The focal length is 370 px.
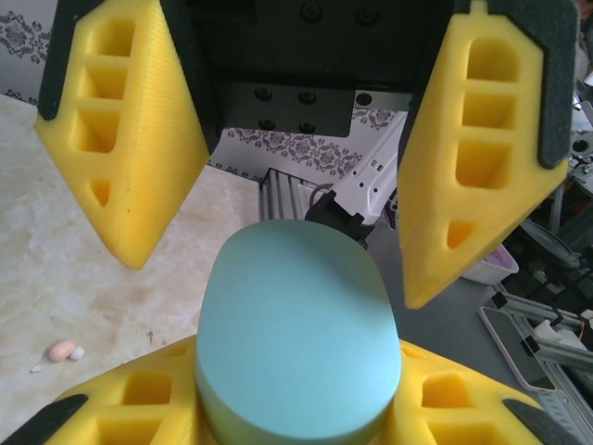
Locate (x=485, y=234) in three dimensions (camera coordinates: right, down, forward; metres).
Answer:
(0.038, 0.002, 0.072)

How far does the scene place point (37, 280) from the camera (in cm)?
37.7

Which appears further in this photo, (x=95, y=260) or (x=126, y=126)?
(x=95, y=260)

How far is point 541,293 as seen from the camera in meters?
2.148

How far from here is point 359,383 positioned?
6.3 cm

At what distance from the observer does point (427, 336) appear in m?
0.591

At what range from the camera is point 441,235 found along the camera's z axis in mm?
73

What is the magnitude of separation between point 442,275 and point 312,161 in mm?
735

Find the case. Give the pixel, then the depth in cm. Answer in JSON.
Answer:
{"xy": [296, 335], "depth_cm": 6.8}

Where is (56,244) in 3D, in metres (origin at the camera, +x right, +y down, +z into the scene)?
(-0.272, 0.022, 0.419)

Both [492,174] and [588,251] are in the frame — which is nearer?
[492,174]

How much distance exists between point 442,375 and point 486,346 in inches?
26.77

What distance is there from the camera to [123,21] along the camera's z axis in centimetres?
8.6

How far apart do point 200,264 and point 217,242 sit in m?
0.058

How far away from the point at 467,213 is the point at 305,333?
0.040 m

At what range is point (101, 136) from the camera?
90 mm

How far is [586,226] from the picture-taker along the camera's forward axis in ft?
7.613

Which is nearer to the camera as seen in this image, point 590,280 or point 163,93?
point 163,93
